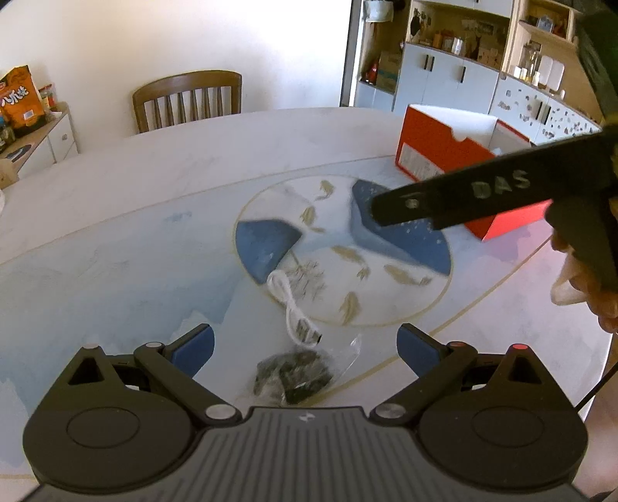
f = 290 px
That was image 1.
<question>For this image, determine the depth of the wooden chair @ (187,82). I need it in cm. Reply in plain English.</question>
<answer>Approximately 92.8 cm.</answer>
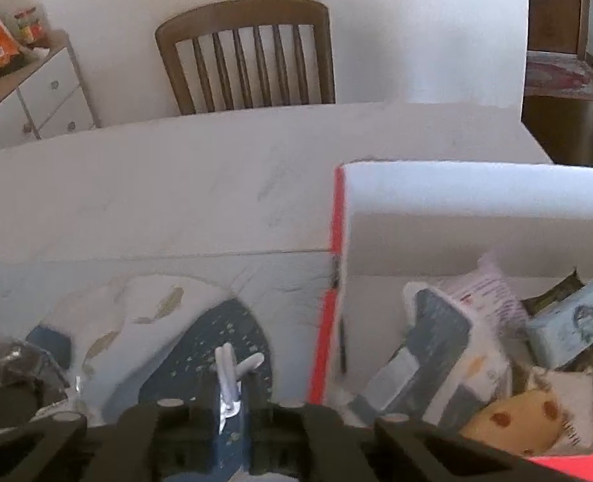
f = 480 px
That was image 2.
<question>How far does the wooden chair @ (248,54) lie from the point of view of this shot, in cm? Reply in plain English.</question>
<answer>Estimated at 123.0 cm.</answer>
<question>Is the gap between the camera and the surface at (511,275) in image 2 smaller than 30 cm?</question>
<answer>no</answer>
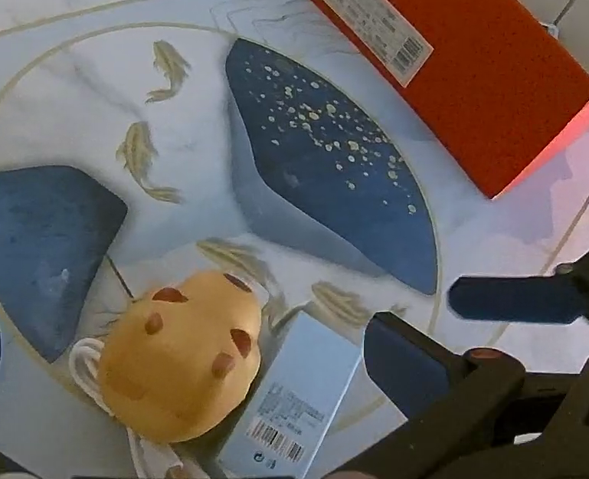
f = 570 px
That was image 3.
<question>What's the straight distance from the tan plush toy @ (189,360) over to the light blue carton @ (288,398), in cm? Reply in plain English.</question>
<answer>It comes to 5.3 cm.</answer>
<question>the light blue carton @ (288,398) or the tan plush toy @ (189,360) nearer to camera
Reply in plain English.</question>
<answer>The nearer one is the tan plush toy.</answer>
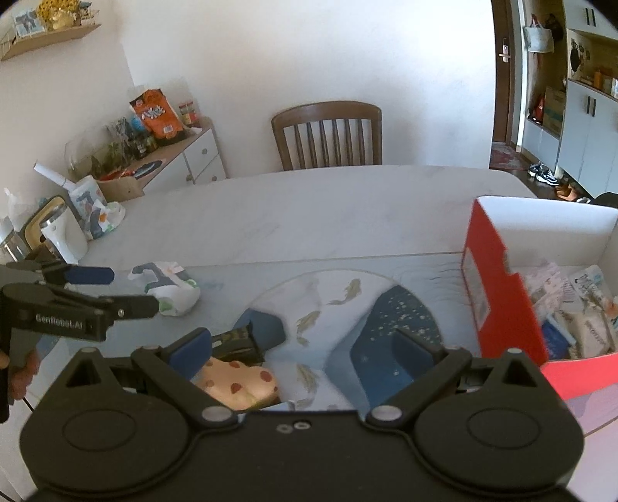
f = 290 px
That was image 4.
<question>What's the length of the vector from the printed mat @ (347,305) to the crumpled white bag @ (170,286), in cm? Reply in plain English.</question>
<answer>I get 22.4 cm.</answer>
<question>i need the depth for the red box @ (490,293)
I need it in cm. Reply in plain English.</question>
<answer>I'd say 24.5 cm.</answer>
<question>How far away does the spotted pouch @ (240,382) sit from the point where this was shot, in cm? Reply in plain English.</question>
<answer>It's about 23.4 cm away.</answer>
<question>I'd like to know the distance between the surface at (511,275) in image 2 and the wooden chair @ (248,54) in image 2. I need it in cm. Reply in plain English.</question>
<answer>It's about 105.0 cm.</answer>
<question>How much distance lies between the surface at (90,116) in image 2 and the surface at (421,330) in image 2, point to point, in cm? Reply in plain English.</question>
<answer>About 136.7 cm, straight-line.</answer>
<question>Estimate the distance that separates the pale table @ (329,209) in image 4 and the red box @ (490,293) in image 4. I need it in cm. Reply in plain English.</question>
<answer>My estimate is 32.0 cm.</answer>
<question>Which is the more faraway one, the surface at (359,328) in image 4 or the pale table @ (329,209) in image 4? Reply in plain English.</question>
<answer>It would be the pale table @ (329,209) in image 4.</answer>
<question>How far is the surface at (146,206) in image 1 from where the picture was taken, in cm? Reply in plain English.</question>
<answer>Its depth is about 33.0 cm.</answer>
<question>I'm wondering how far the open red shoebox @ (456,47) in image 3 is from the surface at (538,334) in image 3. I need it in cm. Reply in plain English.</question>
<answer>Close to 18.3 cm.</answer>
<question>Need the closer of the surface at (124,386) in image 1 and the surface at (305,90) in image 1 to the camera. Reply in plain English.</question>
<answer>Pretty sure it's the surface at (124,386) in image 1.</answer>
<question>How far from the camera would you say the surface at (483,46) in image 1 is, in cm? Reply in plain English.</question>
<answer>Approximately 155.7 cm.</answer>
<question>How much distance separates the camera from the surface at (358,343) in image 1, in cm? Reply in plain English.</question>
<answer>The depth is 22.3 cm.</answer>
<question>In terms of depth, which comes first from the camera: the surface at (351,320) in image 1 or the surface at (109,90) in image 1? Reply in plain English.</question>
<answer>The surface at (351,320) in image 1 is closer.</answer>
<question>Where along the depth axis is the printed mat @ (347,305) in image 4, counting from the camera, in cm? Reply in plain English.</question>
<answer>I'd say 34.1 cm.</answer>
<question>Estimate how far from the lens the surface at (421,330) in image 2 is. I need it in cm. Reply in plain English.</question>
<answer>Estimated at 24.8 cm.</answer>
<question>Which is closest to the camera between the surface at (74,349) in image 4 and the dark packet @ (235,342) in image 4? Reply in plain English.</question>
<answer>Should be the dark packet @ (235,342) in image 4.</answer>
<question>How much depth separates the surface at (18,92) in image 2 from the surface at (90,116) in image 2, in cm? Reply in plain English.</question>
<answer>That's about 36.4 cm.</answer>
